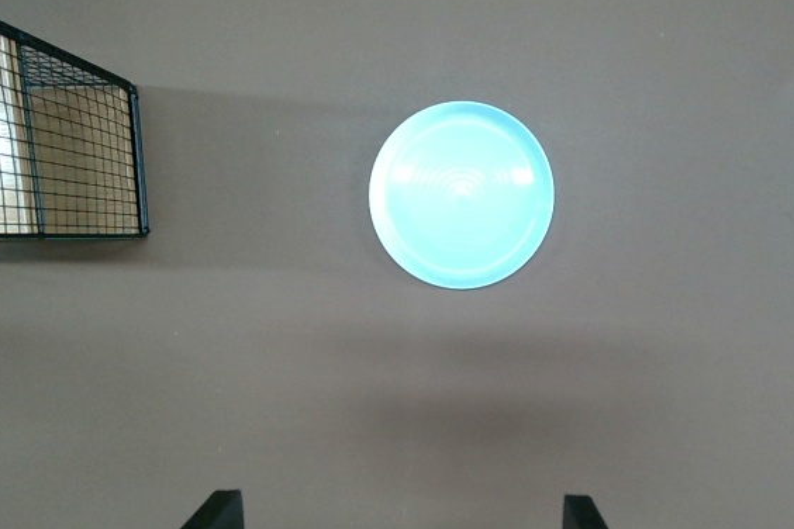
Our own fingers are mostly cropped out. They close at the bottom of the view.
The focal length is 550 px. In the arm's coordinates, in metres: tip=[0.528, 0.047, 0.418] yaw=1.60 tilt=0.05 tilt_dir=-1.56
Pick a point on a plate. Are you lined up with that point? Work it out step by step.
Plate: pixel (461, 187)
Spot straight below the gripper: (451, 321)
Gap right in the image ≈ 0.012 m
Gap up in the image ≈ 0.138 m
Image right, in the arm's axes = (cos(yaw), sin(yaw)) = (cos(1.60), sin(1.60)) = (-0.029, 1.000)
Image up, in the arm's axes = (-sin(yaw), cos(yaw)) = (-1.000, -0.029)
Move = gap right × image right + gap up × image up = 0.012 × (-0.029, 1.000) + 0.138 × (-1.000, -0.029) = (-0.138, 0.008) m
Target = tip + move = (0.528, 0.047) + (-0.138, 0.008) = (0.390, 0.055) m
Length of the move = √((-0.138)² + 0.008²) = 0.138 m
Lined up (within 0.02 m)? 0.138 ≥ 0.02, so no
